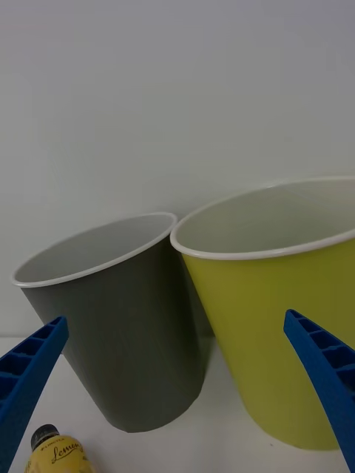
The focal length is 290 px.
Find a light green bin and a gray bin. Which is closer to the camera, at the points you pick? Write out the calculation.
Light green bin: pixel (255, 325), depth ≈ 23.6 cm
Gray bin: pixel (119, 332), depth ≈ 29.8 cm
Comparison: 23.6 < 29.8
Answer: light green bin
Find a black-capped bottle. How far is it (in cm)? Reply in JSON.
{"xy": [60, 454], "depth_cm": 28.6}
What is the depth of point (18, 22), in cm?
40.0
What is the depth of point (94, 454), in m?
0.346
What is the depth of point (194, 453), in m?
0.313
